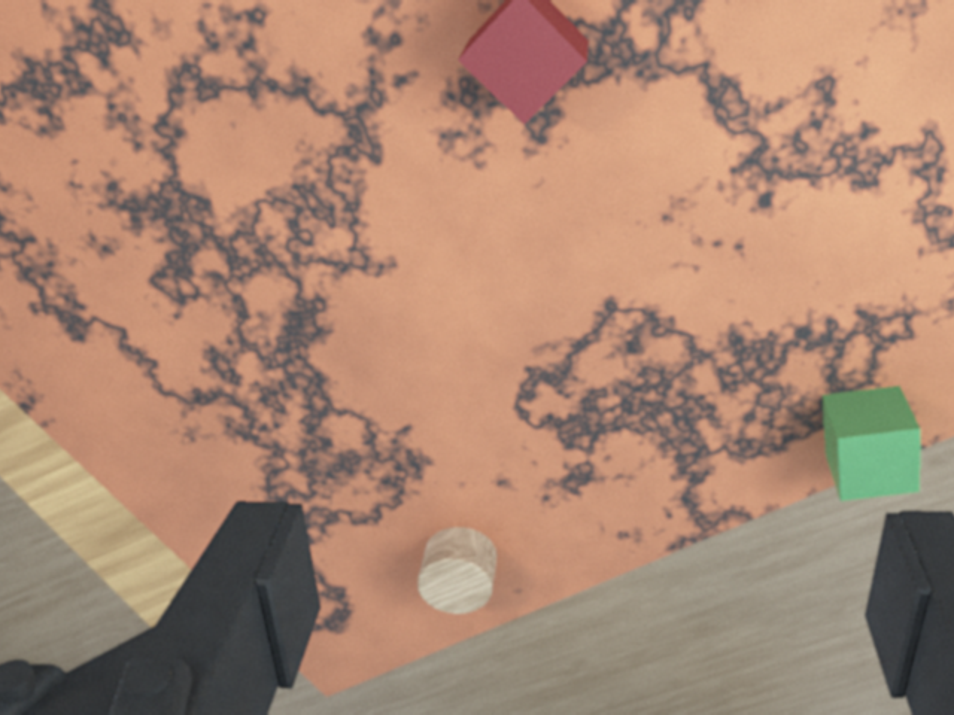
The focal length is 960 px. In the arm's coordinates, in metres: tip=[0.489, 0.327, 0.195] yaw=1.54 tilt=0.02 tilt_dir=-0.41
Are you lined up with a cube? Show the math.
Cube: pixel (525, 54)
Where the gripper would land: (603, 75)
Gap right in the picture ≈ -0.026 m
Gap up in the picture ≈ 0.015 m
Picture right, in the arm's axes = (cos(yaw), sin(yaw)) = (cos(1.54), sin(1.54)) = (0.031, 1.000)
Picture up, in the arm's axes = (-sin(yaw), cos(yaw)) = (-1.000, 0.031)
Move = gap right · picture right + gap up · picture up = -0.026 · (0.031, 1.000) + 0.015 · (-1.000, 0.031) = (-0.016, -0.026) m
Goal = tip + move = (0.489, 0.327) + (-0.016, -0.026) = (0.473, 0.301) m
Length of the move = √((-0.016)² + (-0.026)²) = 0.031 m
Lined up (within 0.02 m)? 0.031 ≥ 0.02, so no
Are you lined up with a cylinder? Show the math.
Cylinder: pixel (458, 571)
Where the gripper would land: (603, 75)
Gap right in the picture ≈ -0.068 m
Gap up in the picture ≈ -0.233 m
Picture right, in the arm's axes = (cos(yaw), sin(yaw)) = (cos(1.54), sin(1.54)) = (0.031, 1.000)
Picture up, in the arm's axes = (-sin(yaw), cos(yaw)) = (-1.000, 0.031)
Move = gap right · picture right + gap up · picture up = -0.068 · (0.031, 1.000) + (-0.233) · (-1.000, 0.031) = (0.231, -0.075) m
Goal = tip + move = (0.489, 0.327) + (0.231, -0.075) = (0.720, 0.252) m
Length of the move = √(0.231² + (-0.075)²) = 0.243 m
Lined up (within 0.02 m)? 0.243 ≥ 0.02, so no
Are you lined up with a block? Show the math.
Block: pixel (871, 443)
Where the gripper would land: (603, 75)
Gap right in the picture ≈ 0.117 m
Gap up in the picture ≈ -0.145 m
Picture right, in the arm's axes = (cos(yaw), sin(yaw)) = (cos(1.54), sin(1.54)) = (0.031, 1.000)
Picture up, in the arm's axes = (-sin(yaw), cos(yaw)) = (-1.000, 0.031)
Move = gap right · picture right + gap up · picture up = 0.117 · (0.031, 1.000) + (-0.145) · (-1.000, 0.031) = (0.149, 0.113) m
Goal = tip + move = (0.489, 0.327) + (0.149, 0.113) = (0.638, 0.440) m
Length of the move = √(0.149² + 0.113²) = 0.187 m
Lined up (within 0.02 m)? 0.187 ≥ 0.02, so no
